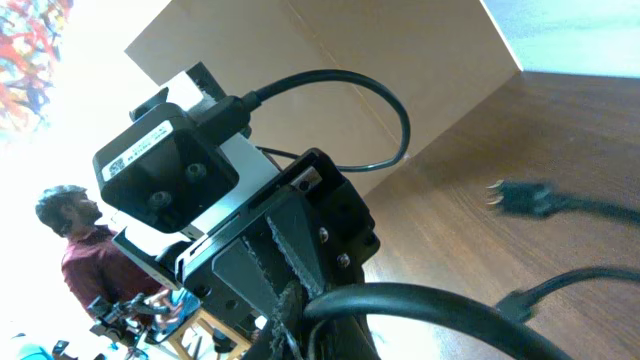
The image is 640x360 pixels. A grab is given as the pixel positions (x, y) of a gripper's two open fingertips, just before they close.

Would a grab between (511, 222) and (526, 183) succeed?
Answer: Yes

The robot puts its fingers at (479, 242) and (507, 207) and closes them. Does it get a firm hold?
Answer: No

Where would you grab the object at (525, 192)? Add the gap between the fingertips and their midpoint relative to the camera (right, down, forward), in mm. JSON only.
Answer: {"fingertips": [[509, 219], [533, 186]], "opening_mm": 76, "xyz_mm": [356, 40, 562]}

